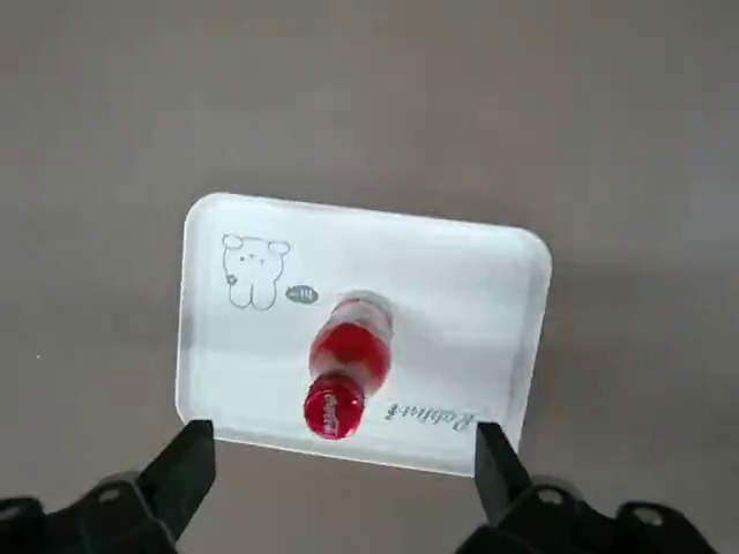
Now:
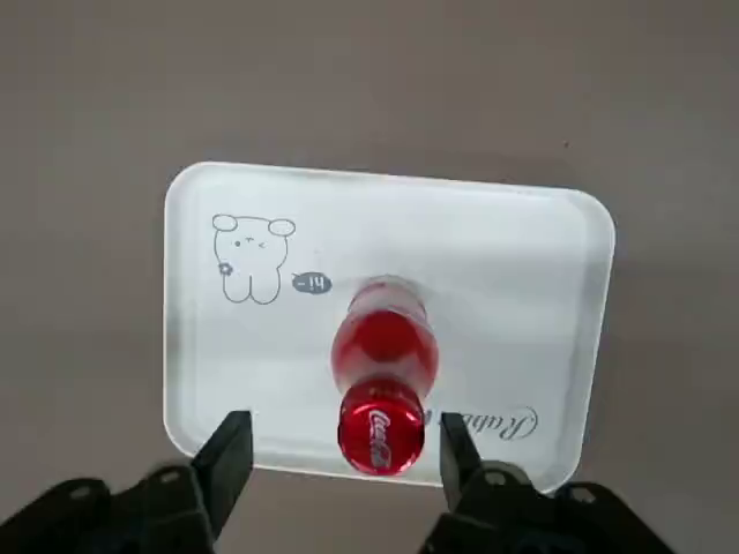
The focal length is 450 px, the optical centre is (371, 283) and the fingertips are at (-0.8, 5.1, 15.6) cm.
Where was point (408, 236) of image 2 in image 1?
[382, 260]
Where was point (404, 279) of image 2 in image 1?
[378, 295]
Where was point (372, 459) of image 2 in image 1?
[325, 429]
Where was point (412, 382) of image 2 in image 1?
[359, 378]
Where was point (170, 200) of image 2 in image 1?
[189, 221]
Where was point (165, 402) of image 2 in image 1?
[177, 385]
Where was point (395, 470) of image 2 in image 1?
[341, 436]
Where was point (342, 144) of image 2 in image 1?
[332, 182]
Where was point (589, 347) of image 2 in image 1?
[528, 356]
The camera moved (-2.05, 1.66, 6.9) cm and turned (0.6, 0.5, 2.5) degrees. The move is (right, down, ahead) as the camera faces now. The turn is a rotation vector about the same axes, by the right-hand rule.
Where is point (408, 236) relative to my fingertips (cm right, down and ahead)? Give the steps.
Match in image 1: (382, 260)
Lens distortion: small
With the camera's turn undone = (382, 260) rotated by (-0.6, -0.5, -2.5) degrees = (377, 264)
Shift in x = 377 - 408 = -31 px
Pixels from centre = 377 - 371 = 6 px
Depth = (focal length * move right - pixels from centre * move ahead) / shift = (450 * (-2.05) - 6 * 6.9) / (-31) = (-922.5 - 41.4) / (-31) = -963.9 / (-31) = 31.1 cm
Right of the camera = (x - centre x) * depth / focal length = (408 - 371) * 31.1 / 450 = 2.6 cm
Down from the camera = (y - centre y) * depth / focal length = (236 - 283) * 31.1 / 450 = -3.2 cm
Offset = (right, down, depth) - fingertips = (2.6, -3.2, 31.1) - (-0.8, 5.1, 15.6) = (3.4, -8.3, 15.5) cm
Between the fingers? no
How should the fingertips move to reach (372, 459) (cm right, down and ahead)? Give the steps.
Match in image 1: (325, 429)
Lens distortion: small
With the camera's turn undone = (325, 429) rotated by (-0.6, -0.5, -2.5) degrees = (327, 436)
Shift in x = 327 - 372 = -45 px
Pixels from centre = 327 - 371 = -44 px
Depth = (focal length * move right - pixels from centre * move ahead) / shift = (450 * (-2.05) - (-44) * 6.9) / (-45) = (-922.5 - (-303.6)) / (-45) = -618.9 / (-45) = 13.8 cm
Right of the camera = (x - centre x) * depth / focal length = (372 - 371) * 13.8 / 450 = 0.0 cm
Down from the camera = (y - centre y) * depth / focal length = (459 - 283) * 13.8 / 450 = 5.4 cm
Offset = (right, down, depth) - fingertips = (0.0, 5.4, 13.8) - (-0.8, 5.1, 15.6) = (0.8, 0.3, -1.8) cm
Between the fingers? yes
